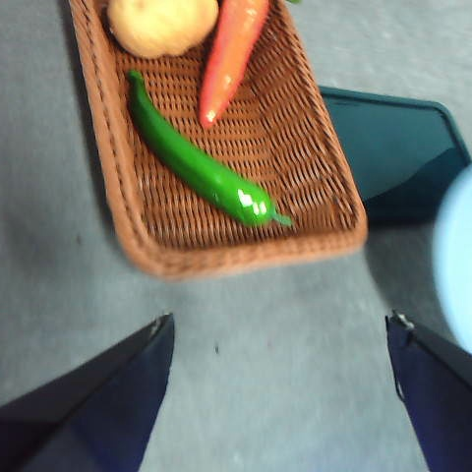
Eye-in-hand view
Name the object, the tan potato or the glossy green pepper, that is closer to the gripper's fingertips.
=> The glossy green pepper.
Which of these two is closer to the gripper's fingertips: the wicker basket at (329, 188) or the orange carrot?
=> The wicker basket.
